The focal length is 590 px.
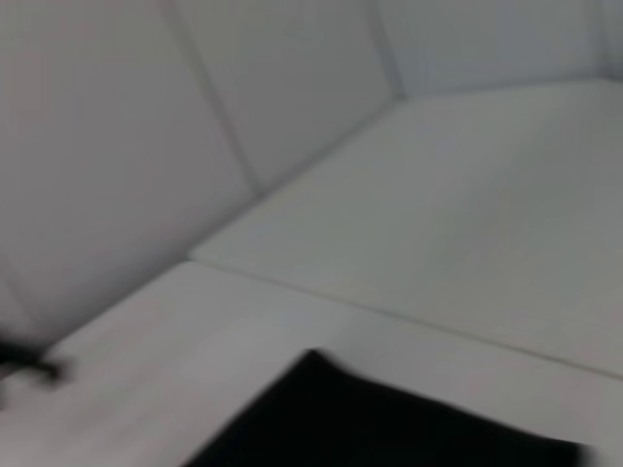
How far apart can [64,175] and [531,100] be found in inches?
26.69

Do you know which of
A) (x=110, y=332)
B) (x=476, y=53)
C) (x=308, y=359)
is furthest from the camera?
(x=476, y=53)

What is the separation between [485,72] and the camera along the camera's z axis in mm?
1014

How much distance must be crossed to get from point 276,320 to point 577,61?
62.8 centimetres

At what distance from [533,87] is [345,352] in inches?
24.12

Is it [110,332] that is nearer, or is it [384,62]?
[110,332]

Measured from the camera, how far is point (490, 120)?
2.915 ft

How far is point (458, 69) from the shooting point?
3.416ft

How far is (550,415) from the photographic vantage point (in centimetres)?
40.2

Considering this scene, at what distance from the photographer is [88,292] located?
834 mm

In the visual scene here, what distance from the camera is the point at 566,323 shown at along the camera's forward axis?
474mm

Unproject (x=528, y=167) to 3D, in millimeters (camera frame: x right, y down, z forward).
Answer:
(257, -83, 723)

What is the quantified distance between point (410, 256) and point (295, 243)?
7.20 inches

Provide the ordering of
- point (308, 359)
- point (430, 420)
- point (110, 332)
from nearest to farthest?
point (430, 420) → point (308, 359) → point (110, 332)

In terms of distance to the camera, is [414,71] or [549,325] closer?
[549,325]

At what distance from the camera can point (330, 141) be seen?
107.0cm

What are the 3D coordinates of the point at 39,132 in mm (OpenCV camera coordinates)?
(-358, -133, 768)

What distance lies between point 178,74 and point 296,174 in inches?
9.66

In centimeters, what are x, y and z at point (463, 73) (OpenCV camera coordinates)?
(25.7, -28.5, 104.1)

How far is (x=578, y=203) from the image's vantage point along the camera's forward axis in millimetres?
616

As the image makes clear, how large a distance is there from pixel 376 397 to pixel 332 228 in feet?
1.08

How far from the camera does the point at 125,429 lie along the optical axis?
21.85 inches

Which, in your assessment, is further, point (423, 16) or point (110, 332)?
point (423, 16)
